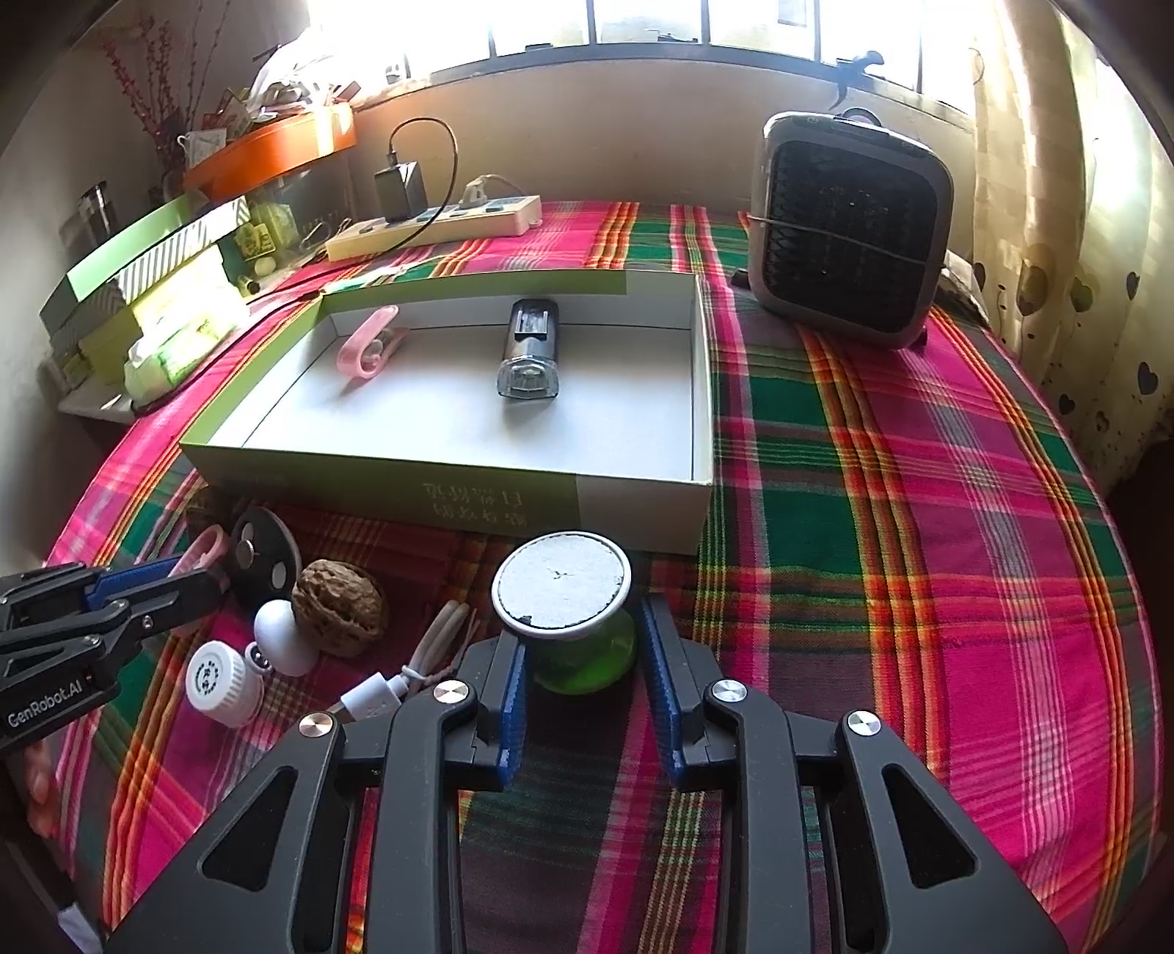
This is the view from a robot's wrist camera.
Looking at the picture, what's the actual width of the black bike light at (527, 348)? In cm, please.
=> about 2.4 centimetres
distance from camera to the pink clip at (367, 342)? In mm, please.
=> about 215 millimetres
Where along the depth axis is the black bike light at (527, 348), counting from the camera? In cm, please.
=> about 19.2 centimetres
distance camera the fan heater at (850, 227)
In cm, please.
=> about 17.6 centimetres
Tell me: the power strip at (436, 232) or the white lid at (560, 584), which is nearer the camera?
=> the white lid
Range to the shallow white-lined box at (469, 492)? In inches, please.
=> about 5.4 inches
